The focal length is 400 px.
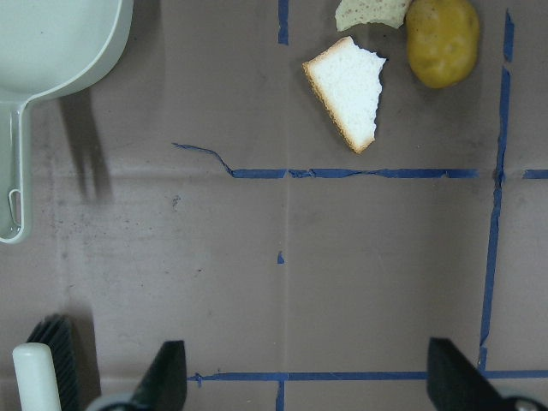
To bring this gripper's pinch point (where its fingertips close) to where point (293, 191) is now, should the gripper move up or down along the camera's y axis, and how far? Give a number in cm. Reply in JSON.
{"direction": "up", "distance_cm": 7.3}

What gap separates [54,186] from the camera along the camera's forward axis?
0.43 metres

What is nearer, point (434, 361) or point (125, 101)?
point (434, 361)

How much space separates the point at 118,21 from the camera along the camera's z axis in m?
0.36

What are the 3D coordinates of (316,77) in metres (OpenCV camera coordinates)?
(0.041, -0.130, 0.404)

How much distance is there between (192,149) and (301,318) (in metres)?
0.23

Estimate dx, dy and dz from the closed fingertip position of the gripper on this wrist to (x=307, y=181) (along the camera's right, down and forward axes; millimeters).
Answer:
(23, -84, 277)

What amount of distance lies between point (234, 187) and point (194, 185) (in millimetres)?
43

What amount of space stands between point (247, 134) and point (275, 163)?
0.04m

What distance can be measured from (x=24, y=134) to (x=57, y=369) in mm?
252

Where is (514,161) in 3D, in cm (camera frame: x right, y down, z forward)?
(26.2, -4.8, 43.6)

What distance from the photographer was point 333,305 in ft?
1.50

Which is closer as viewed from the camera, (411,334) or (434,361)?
(434,361)

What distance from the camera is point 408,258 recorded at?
17.78 inches

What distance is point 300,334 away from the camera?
464 mm

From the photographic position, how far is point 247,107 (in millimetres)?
424

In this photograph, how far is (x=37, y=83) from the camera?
0.41 m

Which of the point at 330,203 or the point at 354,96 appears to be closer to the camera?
the point at 354,96

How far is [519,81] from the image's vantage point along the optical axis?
0.42m

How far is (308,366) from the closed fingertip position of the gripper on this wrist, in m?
0.34

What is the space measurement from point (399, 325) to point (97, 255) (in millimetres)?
355

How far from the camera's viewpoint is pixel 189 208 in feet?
1.44

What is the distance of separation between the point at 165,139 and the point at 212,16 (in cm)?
13.6

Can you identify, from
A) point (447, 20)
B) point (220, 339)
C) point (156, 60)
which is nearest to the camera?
point (447, 20)

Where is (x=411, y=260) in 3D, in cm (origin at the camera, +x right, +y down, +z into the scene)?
(15.4, 6.3, 45.2)

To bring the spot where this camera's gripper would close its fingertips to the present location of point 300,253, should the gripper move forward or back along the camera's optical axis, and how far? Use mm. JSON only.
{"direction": "forward", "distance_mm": 289}

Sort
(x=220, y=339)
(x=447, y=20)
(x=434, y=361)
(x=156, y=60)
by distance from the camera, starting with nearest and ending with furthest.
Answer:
1. (x=434, y=361)
2. (x=447, y=20)
3. (x=156, y=60)
4. (x=220, y=339)
